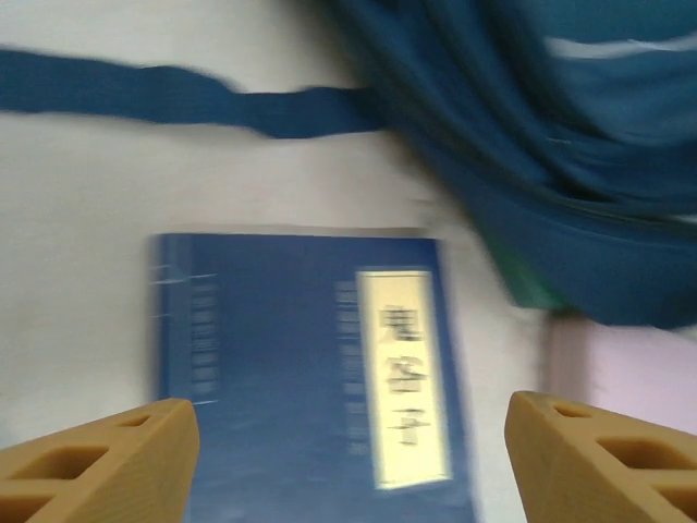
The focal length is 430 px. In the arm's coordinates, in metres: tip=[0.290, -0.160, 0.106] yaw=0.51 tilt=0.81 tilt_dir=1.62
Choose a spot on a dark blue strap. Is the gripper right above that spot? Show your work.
Dark blue strap: pixel (37, 82)
Going straight down, the gripper lands at: (259, 393)
Gap right in the image: about -0.090 m
Gap up in the image: about 0.113 m
Image right, in the arm's axes = (cos(yaw), sin(yaw)) = (cos(0.51), sin(0.51)) = (0.873, 0.488)
Image up, in the arm's axes = (-sin(yaw), cos(yaw)) = (-0.488, 0.873)
Move = gap right * image right + gap up * image up = -0.090 * (0.873, 0.488) + 0.113 * (-0.488, 0.873) = (-0.134, 0.055) m
Target = tip + move = (0.290, -0.160) + (-0.134, 0.055) = (0.156, -0.105) m
Length of the move = sqrt((-0.134)^2 + 0.055^2) = 0.145 m
Lined up (within 0.02 m)? 0.145 >= 0.02, so no
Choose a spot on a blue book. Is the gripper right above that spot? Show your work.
Blue book: pixel (306, 345)
Going straight down, the gripper lands at: (259, 393)
Gap right in the image: about 0.018 m
Gap up in the image: about 0.018 m
Image right, in the arm's axes = (cos(yaw), sin(yaw)) = (cos(0.51), sin(0.51)) = (0.873, 0.488)
Image up, in the arm's axes = (-sin(yaw), cos(yaw)) = (-0.488, 0.873)
Move = gap right * image right + gap up * image up = 0.018 * (0.873, 0.488) + 0.018 * (-0.488, 0.873) = (0.007, 0.024) m
Target = tip + move = (0.290, -0.160) + (0.007, 0.024) = (0.297, -0.136) m
Length of the move = sqrt(0.007^2 + 0.024^2) = 0.025 m
Lined up (within 0.02 m)? 0.025 >= 0.02, so no
